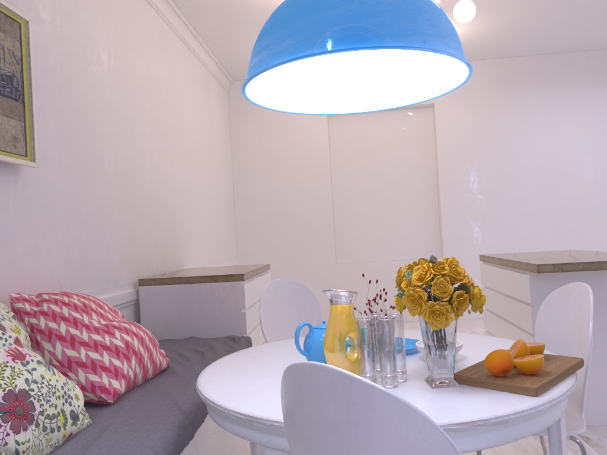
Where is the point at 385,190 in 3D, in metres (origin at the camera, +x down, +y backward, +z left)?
(-0.44, -6.19, -0.96)

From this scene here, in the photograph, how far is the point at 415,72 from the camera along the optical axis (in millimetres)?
1487

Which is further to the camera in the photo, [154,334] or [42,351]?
[154,334]

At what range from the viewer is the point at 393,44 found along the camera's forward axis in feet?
3.46

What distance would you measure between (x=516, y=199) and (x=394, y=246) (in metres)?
1.45

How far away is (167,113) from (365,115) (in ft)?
9.34

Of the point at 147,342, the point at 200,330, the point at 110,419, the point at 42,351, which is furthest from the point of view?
the point at 200,330

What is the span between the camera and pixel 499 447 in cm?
248

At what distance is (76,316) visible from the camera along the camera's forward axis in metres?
1.98

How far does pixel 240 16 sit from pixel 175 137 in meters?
1.19

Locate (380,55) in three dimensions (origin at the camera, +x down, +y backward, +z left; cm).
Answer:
(-50, -152, -22)

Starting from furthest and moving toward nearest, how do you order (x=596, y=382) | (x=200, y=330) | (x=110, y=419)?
(x=200, y=330) → (x=596, y=382) → (x=110, y=419)

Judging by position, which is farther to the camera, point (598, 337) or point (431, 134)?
point (431, 134)

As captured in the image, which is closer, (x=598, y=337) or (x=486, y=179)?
(x=598, y=337)

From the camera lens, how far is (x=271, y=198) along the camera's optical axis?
6.17 metres

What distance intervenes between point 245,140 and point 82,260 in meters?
3.78

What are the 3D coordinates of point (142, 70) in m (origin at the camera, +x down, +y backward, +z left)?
(-1.07, -3.59, 1.10)

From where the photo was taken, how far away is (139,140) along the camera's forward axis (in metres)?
3.46

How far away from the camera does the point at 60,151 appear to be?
250cm

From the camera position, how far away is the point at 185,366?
2.39 metres

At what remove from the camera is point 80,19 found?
2770 millimetres

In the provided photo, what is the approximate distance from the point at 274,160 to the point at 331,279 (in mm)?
1537

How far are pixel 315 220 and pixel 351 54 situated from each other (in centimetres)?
461
